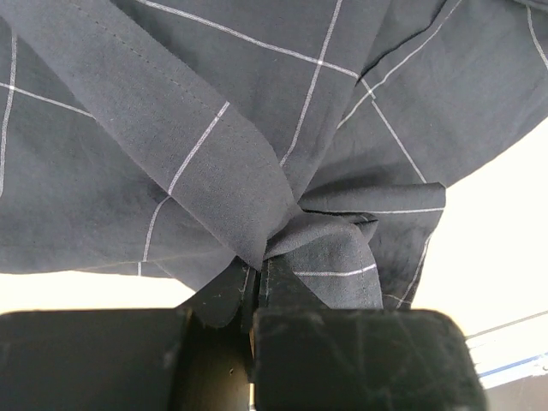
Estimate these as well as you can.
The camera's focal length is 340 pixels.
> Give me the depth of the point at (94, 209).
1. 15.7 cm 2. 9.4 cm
1
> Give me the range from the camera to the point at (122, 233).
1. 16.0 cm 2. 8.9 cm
1
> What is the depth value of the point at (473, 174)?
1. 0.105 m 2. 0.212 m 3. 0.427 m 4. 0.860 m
2
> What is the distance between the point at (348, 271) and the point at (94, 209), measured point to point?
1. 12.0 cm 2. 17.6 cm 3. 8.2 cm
1
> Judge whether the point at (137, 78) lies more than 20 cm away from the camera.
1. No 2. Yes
1
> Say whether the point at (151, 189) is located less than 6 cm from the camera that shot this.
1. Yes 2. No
2
